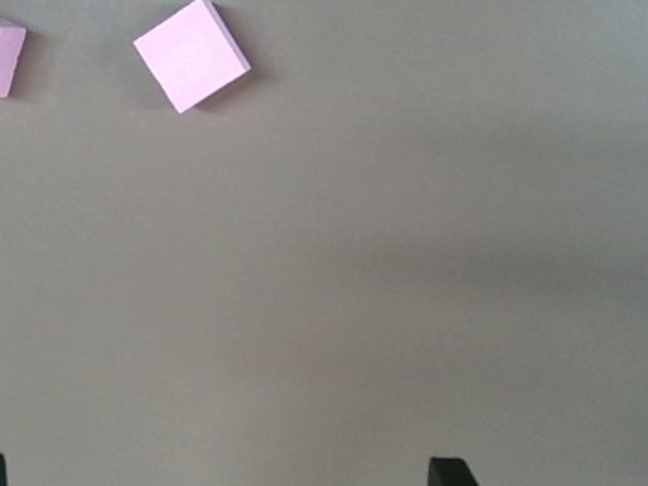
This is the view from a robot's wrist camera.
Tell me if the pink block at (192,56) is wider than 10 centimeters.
no
